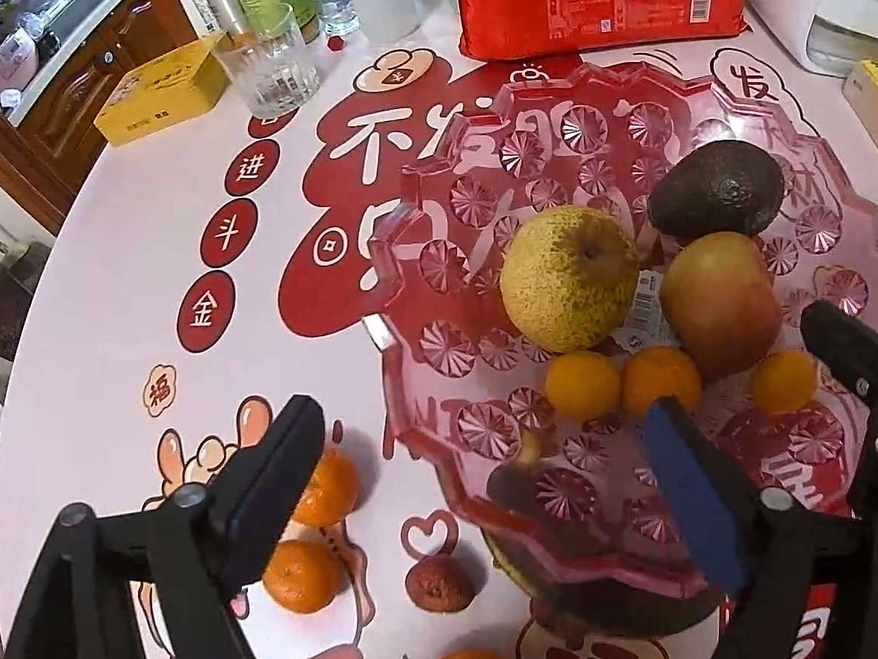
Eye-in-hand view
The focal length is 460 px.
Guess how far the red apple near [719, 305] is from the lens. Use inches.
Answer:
Looks like 7.2 inches.
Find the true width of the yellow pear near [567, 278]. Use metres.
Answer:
0.062 metres wide.
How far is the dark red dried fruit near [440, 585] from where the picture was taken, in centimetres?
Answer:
I'd say 17.1 centimetres.
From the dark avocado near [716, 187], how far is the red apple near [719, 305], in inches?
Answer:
About 2.6 inches, straight-line.
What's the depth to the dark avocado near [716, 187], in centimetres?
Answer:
Somewhere near 20.9 centimetres.
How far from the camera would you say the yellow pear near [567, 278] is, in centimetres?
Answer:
Depth: 19.0 centimetres.
